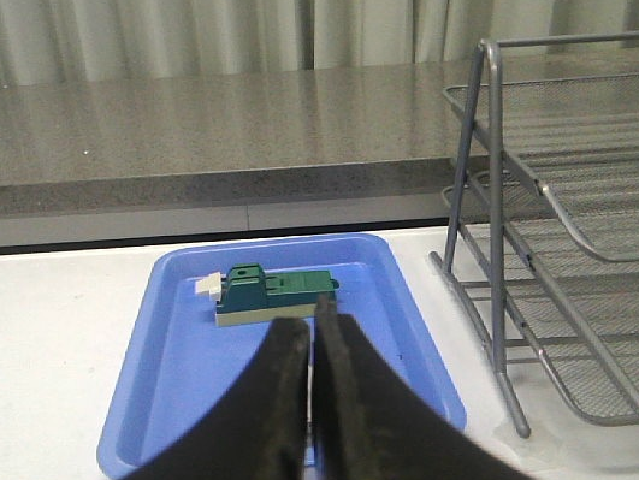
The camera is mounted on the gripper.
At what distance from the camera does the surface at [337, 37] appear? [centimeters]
About 123.1 centimeters from the camera.
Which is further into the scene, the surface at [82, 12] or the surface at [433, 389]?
Probably the surface at [82, 12].
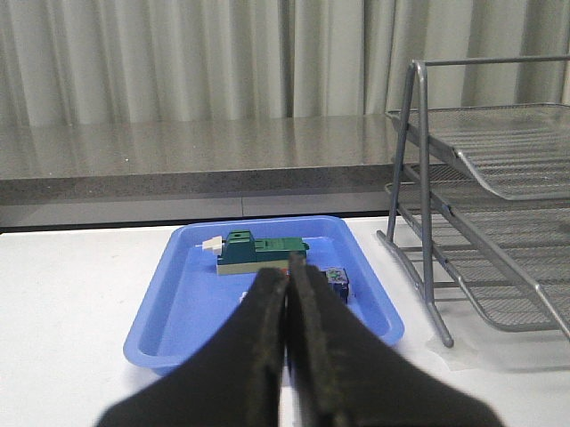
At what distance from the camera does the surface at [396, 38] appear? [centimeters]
About 123.2 centimeters from the camera.
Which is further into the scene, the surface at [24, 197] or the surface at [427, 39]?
Probably the surface at [427, 39].
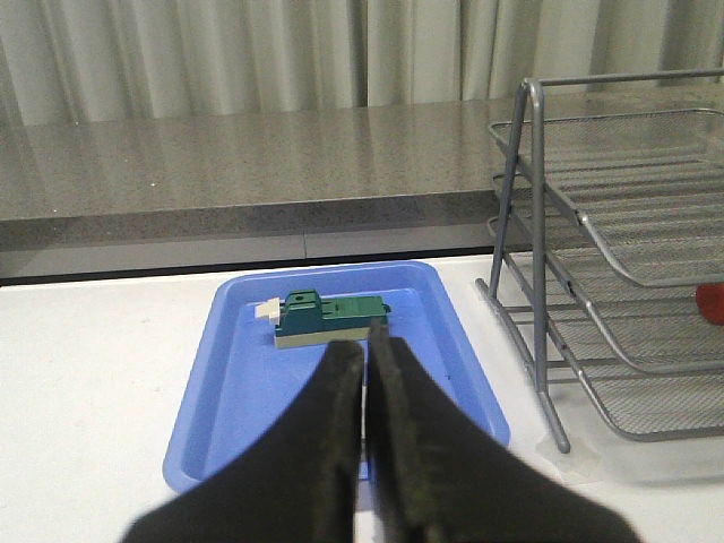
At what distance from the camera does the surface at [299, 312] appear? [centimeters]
About 56.5 centimeters from the camera.
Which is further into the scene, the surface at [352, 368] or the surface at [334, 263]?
Probably the surface at [334, 263].
